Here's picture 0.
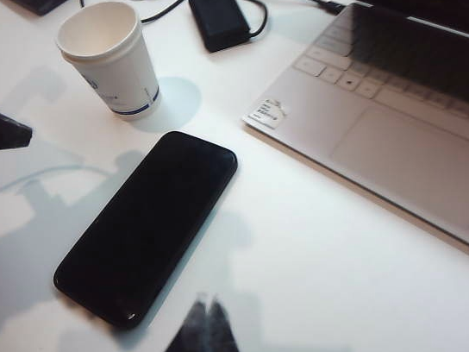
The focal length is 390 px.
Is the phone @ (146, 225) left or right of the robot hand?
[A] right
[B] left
B
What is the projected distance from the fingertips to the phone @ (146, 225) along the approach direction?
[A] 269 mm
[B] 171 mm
B
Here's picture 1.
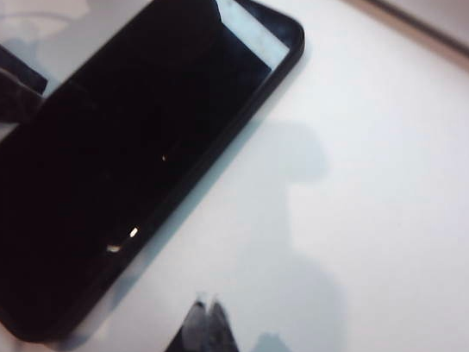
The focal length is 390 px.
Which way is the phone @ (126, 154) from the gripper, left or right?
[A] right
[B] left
B
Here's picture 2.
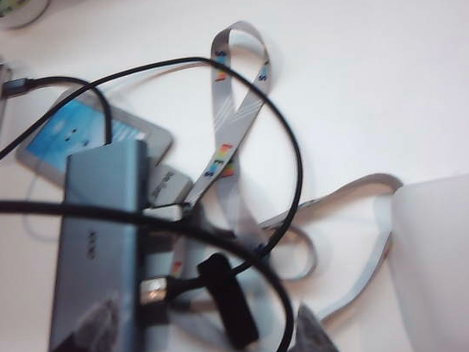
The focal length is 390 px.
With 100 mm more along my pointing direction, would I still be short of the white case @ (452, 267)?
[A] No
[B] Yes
A
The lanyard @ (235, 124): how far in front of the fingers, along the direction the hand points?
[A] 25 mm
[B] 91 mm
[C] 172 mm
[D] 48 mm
C
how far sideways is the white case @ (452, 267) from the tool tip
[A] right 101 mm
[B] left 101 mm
A
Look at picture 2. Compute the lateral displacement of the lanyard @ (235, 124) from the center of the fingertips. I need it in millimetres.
Right 1 mm.
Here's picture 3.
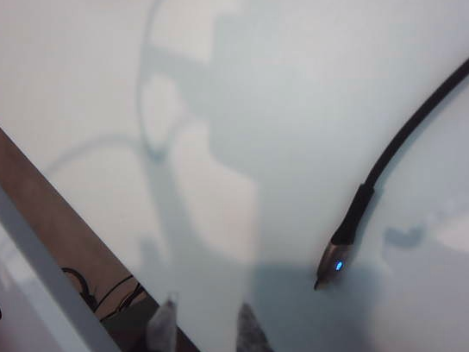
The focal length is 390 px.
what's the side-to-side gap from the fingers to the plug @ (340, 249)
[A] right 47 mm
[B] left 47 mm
A
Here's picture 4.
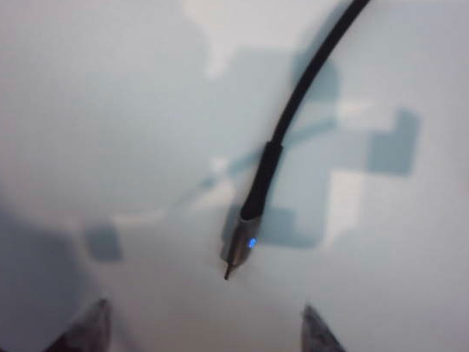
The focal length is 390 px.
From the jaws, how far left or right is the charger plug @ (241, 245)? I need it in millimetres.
Right 8 mm.
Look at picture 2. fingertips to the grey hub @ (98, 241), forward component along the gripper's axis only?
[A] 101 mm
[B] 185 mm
A
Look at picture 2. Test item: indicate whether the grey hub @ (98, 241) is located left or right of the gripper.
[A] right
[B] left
B
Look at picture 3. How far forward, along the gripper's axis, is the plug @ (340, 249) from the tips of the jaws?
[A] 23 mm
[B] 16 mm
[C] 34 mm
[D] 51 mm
D
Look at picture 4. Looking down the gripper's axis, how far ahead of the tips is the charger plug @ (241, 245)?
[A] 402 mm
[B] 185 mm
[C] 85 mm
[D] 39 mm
D
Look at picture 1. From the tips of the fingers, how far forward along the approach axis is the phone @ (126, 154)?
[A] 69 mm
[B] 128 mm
A
